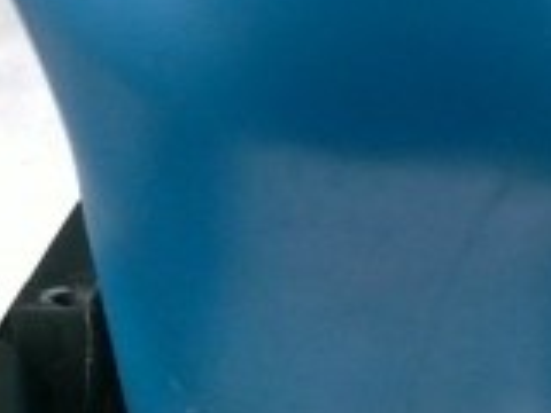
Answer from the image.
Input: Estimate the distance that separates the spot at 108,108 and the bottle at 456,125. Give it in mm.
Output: The straight-line distance between the spot at 108,108 and the bottle at 456,125 is 20 mm.
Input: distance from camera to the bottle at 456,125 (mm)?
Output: From where the picture was taken, the bottle at 456,125 is about 39 mm away.
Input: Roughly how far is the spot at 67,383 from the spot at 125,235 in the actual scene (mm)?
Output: From the spot at 67,383 to the spot at 125,235 it is 28 mm.
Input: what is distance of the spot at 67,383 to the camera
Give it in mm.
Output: The camera sees the spot at 67,383 at a depth of 75 mm.
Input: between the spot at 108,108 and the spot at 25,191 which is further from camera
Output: Given the spot at 108,108 and the spot at 25,191, the farther one from the lens is the spot at 25,191.
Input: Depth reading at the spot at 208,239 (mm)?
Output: The distance between the lens and the spot at 208,239 is 49 mm.
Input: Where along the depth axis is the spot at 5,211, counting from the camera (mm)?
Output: The range from the camera to the spot at 5,211 is 323 mm.
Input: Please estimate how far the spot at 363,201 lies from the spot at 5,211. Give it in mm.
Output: Measured point to point, the spot at 363,201 and the spot at 5,211 are 306 mm apart.
